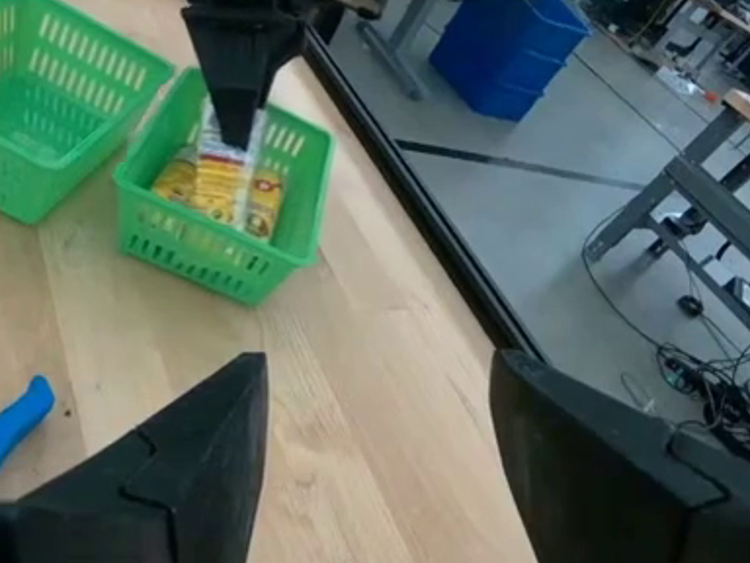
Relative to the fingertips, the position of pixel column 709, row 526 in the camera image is lower.
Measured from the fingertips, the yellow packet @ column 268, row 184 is 33 cm away.
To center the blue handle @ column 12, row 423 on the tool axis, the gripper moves 13 cm to the left and 9 cm down.
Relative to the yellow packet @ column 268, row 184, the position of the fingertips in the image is lower.
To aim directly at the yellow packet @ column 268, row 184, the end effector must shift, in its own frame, down.
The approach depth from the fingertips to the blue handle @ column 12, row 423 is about 12 cm.
